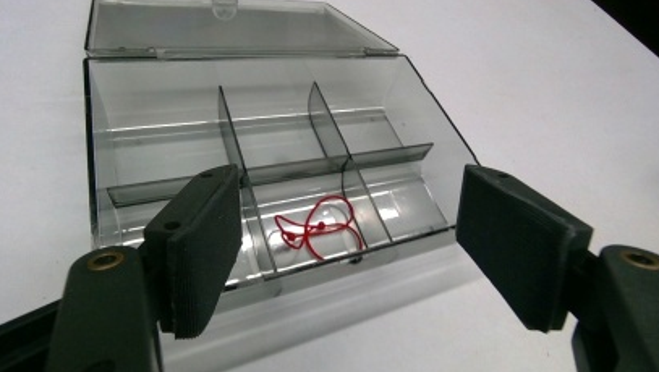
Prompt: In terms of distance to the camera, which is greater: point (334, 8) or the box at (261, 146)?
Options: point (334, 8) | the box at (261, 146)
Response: point (334, 8)

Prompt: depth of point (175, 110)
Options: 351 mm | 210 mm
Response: 210 mm

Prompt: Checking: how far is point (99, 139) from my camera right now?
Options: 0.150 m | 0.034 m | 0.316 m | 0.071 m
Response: 0.150 m

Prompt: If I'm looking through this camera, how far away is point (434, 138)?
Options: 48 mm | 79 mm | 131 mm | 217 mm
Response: 217 mm

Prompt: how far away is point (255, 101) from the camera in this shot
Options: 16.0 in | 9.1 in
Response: 9.1 in

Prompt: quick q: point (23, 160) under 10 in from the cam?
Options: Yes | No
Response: Yes

